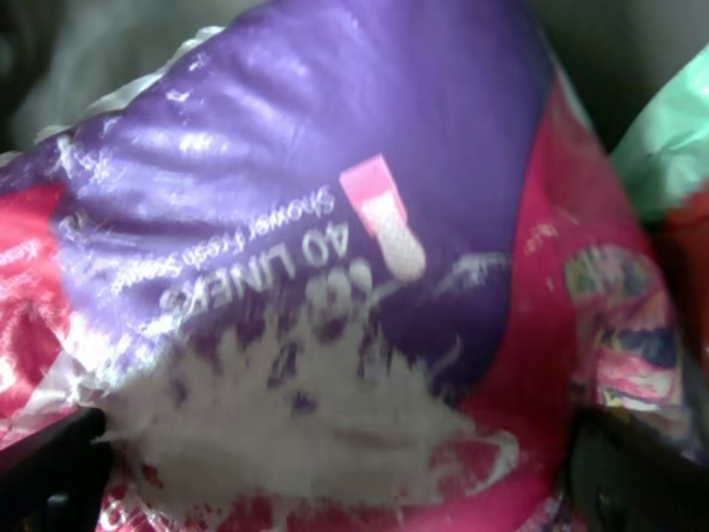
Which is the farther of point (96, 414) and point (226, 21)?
point (226, 21)

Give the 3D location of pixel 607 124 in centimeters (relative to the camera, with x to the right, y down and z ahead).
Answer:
(5.0, -2.8, 9.5)

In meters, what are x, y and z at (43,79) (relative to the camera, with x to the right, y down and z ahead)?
(-0.093, -0.056, 0.139)

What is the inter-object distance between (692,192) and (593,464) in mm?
51

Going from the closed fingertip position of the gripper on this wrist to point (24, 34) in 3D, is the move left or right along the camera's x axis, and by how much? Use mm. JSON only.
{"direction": "left", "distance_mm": 91}

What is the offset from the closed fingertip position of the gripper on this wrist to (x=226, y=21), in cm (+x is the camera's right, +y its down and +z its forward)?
(-2.7, -9.4, 2.2)

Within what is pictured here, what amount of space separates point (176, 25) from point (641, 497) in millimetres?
140

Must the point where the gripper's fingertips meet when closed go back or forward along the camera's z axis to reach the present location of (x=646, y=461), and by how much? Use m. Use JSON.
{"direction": "back", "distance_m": 0.024}

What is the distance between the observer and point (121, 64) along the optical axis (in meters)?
0.131

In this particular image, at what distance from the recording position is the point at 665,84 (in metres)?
0.090

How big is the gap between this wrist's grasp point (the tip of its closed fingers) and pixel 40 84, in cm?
13.4

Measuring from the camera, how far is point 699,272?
90mm

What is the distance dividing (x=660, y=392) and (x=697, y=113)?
0.048 metres

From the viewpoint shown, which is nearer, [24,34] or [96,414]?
[96,414]

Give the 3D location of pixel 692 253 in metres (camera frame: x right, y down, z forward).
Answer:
(0.062, -0.002, 0.090)

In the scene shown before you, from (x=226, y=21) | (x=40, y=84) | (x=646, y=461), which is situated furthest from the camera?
(x=40, y=84)

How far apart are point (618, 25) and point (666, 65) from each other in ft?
0.038

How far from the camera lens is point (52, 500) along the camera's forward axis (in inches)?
3.14

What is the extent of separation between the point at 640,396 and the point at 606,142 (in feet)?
0.159

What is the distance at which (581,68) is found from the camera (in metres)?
0.094

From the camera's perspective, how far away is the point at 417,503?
3.15 inches

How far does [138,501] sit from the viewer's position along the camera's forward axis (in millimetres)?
86

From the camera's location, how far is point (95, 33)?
0.131 m

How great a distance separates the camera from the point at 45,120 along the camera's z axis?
14.3cm

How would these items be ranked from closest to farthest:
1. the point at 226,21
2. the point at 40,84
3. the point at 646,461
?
the point at 646,461 < the point at 226,21 < the point at 40,84

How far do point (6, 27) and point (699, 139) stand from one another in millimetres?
173

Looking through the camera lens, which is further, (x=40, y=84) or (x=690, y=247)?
(x=40, y=84)
